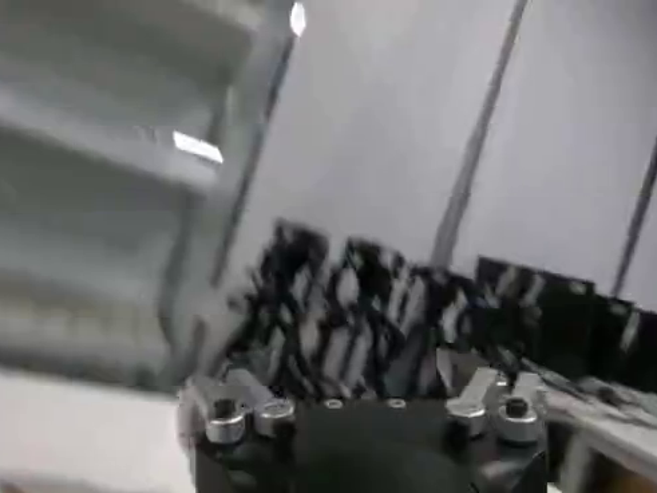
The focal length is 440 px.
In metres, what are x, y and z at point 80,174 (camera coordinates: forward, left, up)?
(1.102, 0.619, 0.179)

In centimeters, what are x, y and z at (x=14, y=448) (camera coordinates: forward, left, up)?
(35.1, 25.3, -16.2)

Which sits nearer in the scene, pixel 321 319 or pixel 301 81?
pixel 321 319

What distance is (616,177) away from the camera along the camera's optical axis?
2.396 m

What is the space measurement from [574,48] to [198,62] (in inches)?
74.82

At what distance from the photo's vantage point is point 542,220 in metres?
2.189

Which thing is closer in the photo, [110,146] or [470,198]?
[110,146]

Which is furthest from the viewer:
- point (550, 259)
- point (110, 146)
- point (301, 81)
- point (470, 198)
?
point (550, 259)

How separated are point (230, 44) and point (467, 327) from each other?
1.126 meters

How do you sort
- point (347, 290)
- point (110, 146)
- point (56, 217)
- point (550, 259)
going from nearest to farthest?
point (110, 146) < point (56, 217) < point (347, 290) < point (550, 259)

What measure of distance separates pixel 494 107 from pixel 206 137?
135.1 cm

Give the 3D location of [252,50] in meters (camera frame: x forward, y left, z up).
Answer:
(1.064, 0.183, 0.471)

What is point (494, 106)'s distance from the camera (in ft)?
6.527

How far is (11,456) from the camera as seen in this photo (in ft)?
1.118

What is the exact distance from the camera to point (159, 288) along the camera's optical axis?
1.199m

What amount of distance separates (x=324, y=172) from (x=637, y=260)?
197.0 centimetres

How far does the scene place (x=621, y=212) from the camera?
8.009ft

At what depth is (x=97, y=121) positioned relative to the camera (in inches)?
44.75

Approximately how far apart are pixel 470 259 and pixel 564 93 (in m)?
0.976

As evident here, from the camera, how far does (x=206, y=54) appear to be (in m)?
1.153

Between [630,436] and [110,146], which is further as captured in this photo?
[630,436]

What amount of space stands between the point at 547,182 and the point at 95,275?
6.631 ft

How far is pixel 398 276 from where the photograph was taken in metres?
1.431
